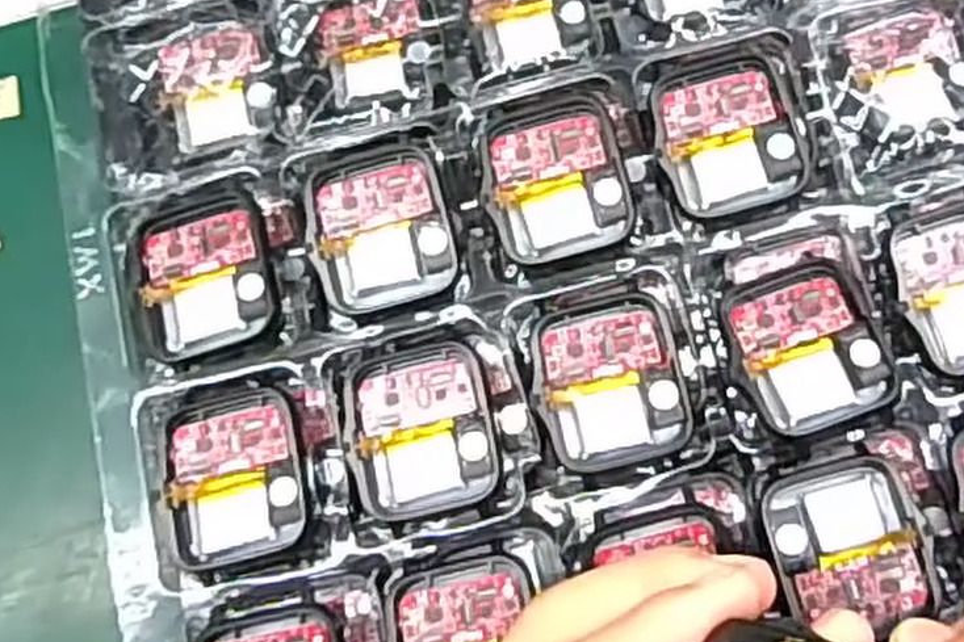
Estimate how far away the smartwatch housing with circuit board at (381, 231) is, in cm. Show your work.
Edge pixels: (363, 158), (403, 305)
True span: about 4.2 cm
Apparent span = sqrt((403 - 363)^2 + (305 - 158)^2) = 152 px
Focal length: about 1010 px
Distance from the camera = focal length * true span / apparent span = 1010 * 4.2 / 152 = 27.9 cm
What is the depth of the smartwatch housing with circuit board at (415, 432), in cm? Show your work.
Edge pixels: (401, 354), (433, 516)
True span: about 4.3 cm
Apparent span = sqrt((433 - 401)^2 + (516 - 354)^2) = 165 px
Distance from the camera = focal length * true span / apparent span = 1010 * 4.3 / 165 = 26.3 cm
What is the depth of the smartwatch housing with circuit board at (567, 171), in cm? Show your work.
Edge pixels: (530, 109), (567, 259)
True span: about 4.2 cm
Apparent span = sqrt((567 - 530)^2 + (259 - 109)^2) = 154 px
Distance from the camera = focal length * true span / apparent span = 1010 * 4.2 / 154 = 27.5 cm
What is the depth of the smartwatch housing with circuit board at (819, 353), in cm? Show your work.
Edge pixels: (778, 279), (837, 424)
True span: about 4.0 cm
Apparent span = sqrt((837 - 778)^2 + (424 - 279)^2) = 157 px
Distance from the camera = focal length * true span / apparent span = 1010 * 4.0 / 157 = 25.7 cm
